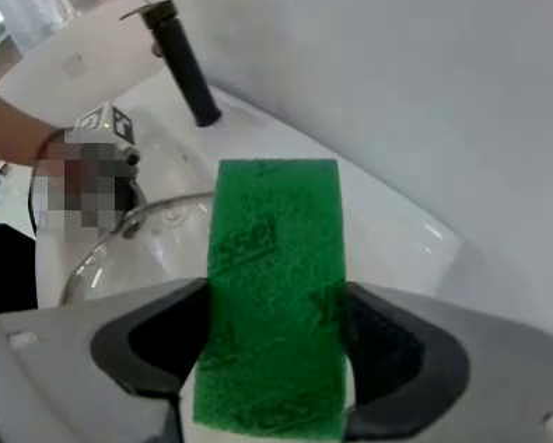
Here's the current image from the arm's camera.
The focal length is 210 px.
Which sits further from the lens, the surface at (406, 251) or the sponge at pixel (276, 279)?
the surface at (406, 251)
What's the camera-distance offset of the surface at (429, 199) beyond the surface at (310, 208)?
approximately 53 millimeters
Camera distance of the surface at (275, 82)?
approximately 213 millimeters
For this image, determine the depth of the surface at (445, 139).
approximately 112 millimeters
What's the camera depth reading for the surface at (311, 335)?
approximately 100 millimeters
How far are the surface at (429, 199) and the sponge at pixel (276, 279) from each other?
approximately 148 millimeters
Can you tell how far the surface at (464, 206) is from the camera?
approximately 133 millimeters
